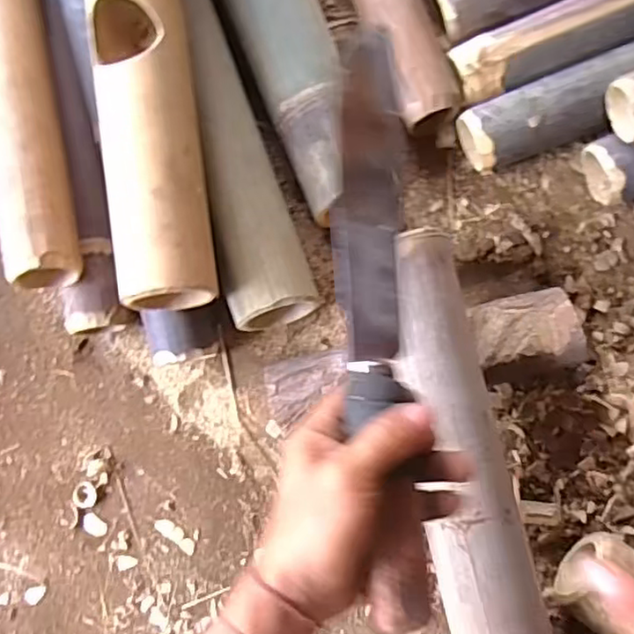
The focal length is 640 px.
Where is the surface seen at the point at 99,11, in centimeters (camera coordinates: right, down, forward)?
(-17.5, -24.5, 53.7)

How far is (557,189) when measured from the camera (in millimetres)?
604

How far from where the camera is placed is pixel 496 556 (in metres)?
0.464

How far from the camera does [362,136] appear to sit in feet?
1.270

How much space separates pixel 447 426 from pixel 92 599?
391mm

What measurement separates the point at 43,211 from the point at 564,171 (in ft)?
1.505

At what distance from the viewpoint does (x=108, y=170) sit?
0.520 meters

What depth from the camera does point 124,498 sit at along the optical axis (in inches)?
24.33

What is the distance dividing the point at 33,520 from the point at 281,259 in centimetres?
36.3

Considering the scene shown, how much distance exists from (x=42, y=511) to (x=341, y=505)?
17.59 inches

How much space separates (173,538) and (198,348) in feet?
0.611

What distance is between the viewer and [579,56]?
0.572m

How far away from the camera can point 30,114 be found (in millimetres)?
550

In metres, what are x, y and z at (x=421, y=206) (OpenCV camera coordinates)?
(0.100, -0.102, 0.617)

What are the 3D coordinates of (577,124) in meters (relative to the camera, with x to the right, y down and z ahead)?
(0.226, -0.165, 0.566)

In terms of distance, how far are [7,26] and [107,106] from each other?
134mm

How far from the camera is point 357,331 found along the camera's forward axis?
14.22 inches

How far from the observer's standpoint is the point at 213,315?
617 millimetres
